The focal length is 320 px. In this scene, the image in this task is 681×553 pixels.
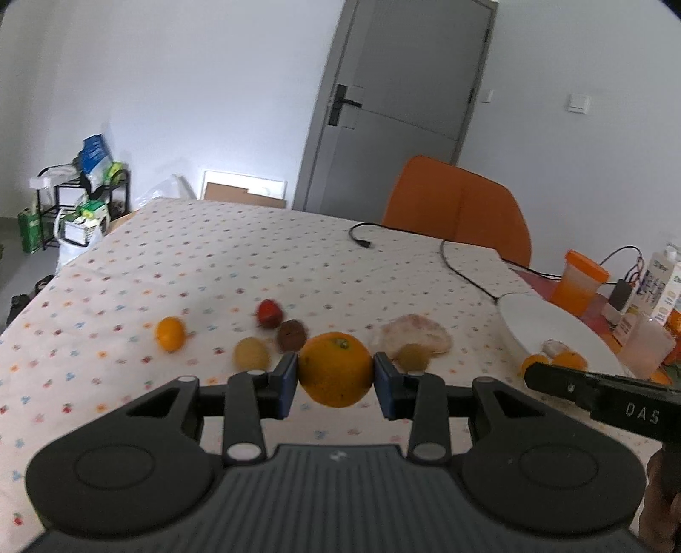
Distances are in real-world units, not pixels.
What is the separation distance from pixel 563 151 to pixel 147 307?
1.365 meters

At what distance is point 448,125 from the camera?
5.225 feet

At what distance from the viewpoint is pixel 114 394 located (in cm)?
15.9

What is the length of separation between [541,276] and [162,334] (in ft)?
2.484

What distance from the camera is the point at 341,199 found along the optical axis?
1.733 m

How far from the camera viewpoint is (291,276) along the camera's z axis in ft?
1.143

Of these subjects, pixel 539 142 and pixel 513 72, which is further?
pixel 513 72

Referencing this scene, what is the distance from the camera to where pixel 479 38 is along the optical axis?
131.8cm

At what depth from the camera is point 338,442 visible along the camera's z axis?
0.184 metres

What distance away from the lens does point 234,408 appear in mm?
78

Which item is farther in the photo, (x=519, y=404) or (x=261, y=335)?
(x=261, y=335)

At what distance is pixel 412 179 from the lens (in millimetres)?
743

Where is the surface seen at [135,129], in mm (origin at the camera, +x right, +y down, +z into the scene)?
(-1136, -861, 1345)

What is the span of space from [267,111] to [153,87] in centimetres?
68.3

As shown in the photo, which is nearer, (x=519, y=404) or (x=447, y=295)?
(x=519, y=404)

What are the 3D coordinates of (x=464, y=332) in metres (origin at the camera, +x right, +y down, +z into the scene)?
(0.140, 0.054, 0.334)

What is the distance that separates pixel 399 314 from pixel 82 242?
1.566 meters
